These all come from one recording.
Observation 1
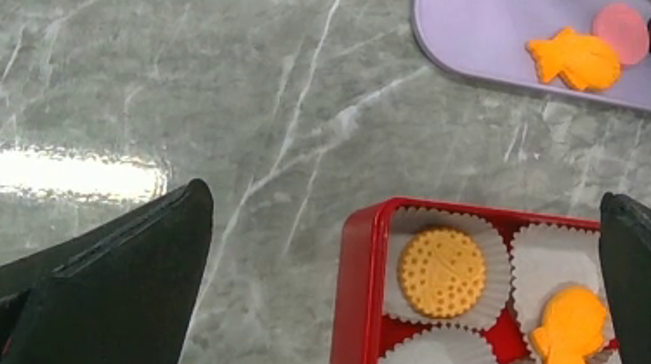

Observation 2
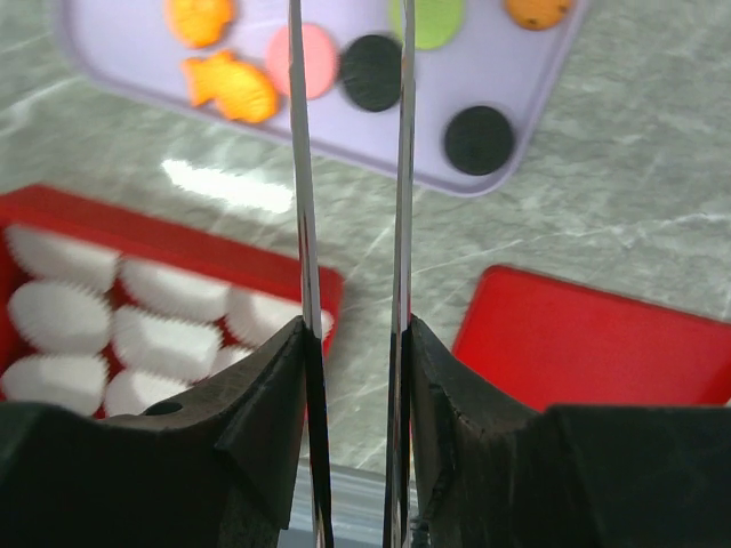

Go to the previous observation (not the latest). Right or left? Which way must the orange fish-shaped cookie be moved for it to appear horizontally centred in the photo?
Left.

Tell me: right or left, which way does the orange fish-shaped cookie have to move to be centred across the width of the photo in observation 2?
Right.

